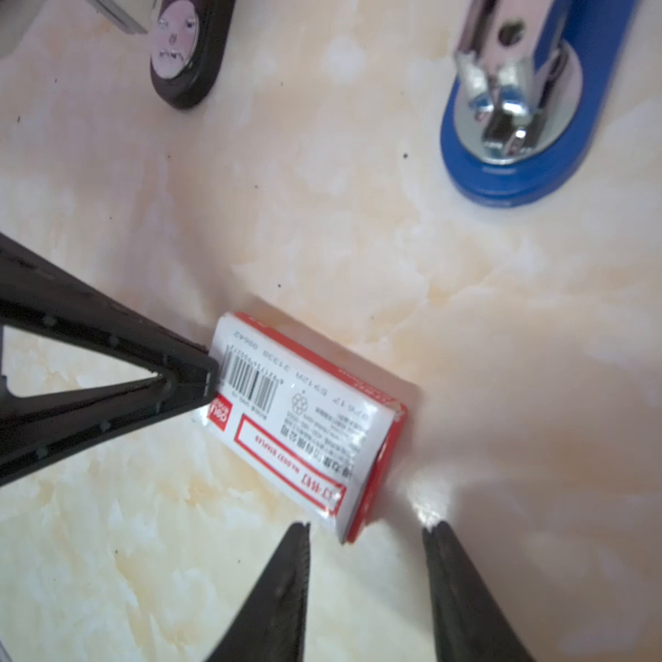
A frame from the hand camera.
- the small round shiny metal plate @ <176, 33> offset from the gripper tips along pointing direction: 12.2 cm
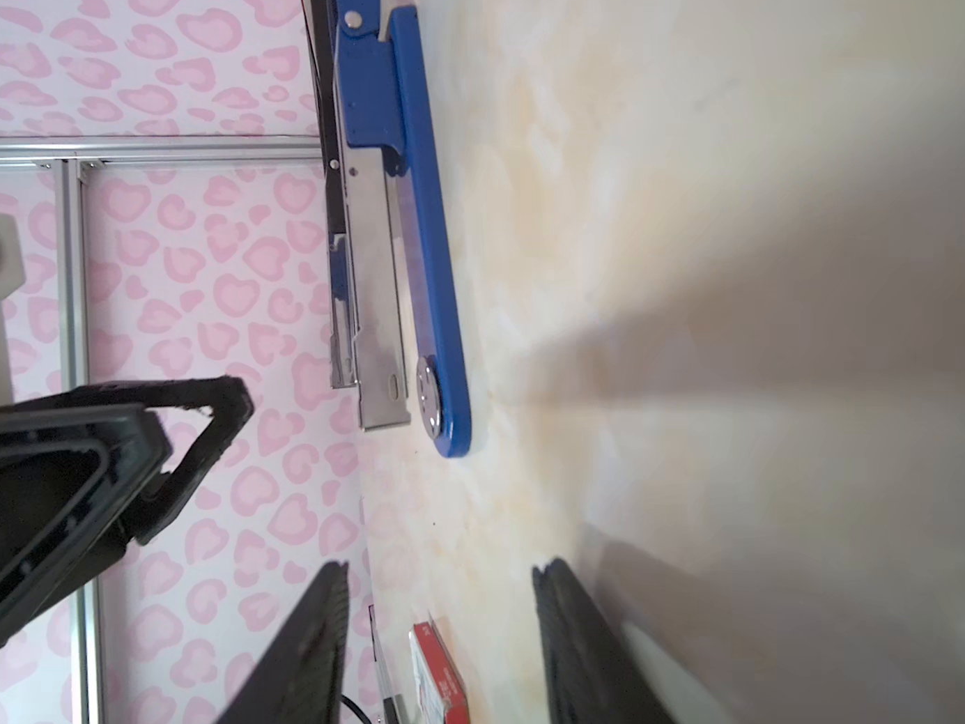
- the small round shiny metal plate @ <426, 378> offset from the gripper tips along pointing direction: 8.3 cm
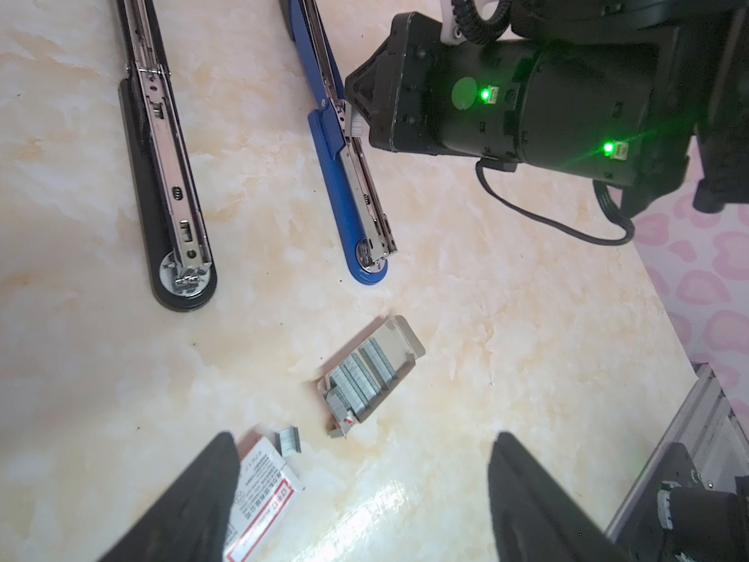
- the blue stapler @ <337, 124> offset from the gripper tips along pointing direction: 25.7 cm
